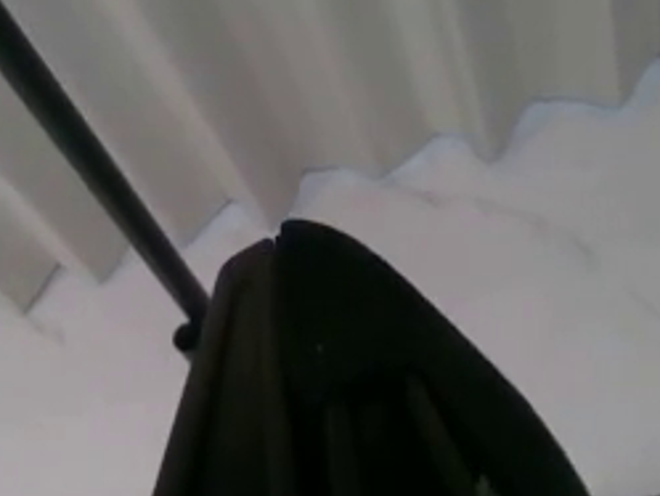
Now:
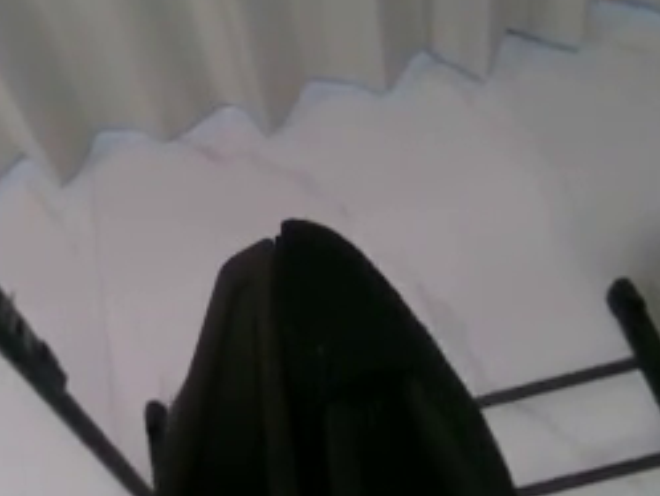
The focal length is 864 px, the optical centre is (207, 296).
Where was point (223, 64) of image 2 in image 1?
[439, 98]
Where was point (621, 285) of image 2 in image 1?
out of view
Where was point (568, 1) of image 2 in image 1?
out of view
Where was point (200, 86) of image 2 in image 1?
[413, 122]
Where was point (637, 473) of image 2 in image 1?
out of view
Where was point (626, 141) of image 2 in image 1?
out of view
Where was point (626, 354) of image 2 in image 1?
out of view
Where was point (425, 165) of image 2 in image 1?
out of view
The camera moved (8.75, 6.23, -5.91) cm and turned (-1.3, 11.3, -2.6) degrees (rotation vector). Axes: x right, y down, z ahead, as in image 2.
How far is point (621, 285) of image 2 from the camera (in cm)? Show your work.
Same point in image 1: out of view, so can't triangulate
Depth ≈ 125.3 cm
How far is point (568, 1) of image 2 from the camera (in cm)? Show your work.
Same point in image 1: out of view, so can't triangulate
Depth ≈ 147.8 cm
